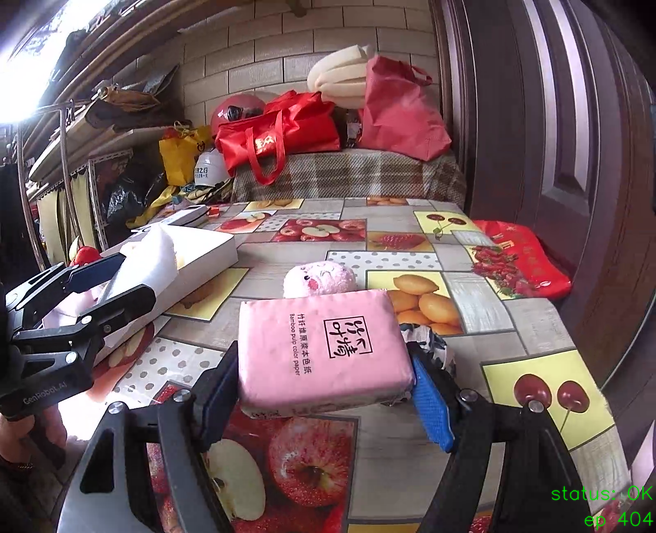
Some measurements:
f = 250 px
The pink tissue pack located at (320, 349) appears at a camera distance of 0.098 m.
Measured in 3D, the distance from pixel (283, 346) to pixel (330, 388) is 0.025 m.
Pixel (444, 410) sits 0.069 m from the camera.
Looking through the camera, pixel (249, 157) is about 0.699 m away.
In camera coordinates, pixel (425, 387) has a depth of 0.086 m.
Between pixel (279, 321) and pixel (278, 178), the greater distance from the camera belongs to pixel (278, 178).
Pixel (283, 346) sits 0.099 m from the camera.
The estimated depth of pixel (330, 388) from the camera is 0.089 m.
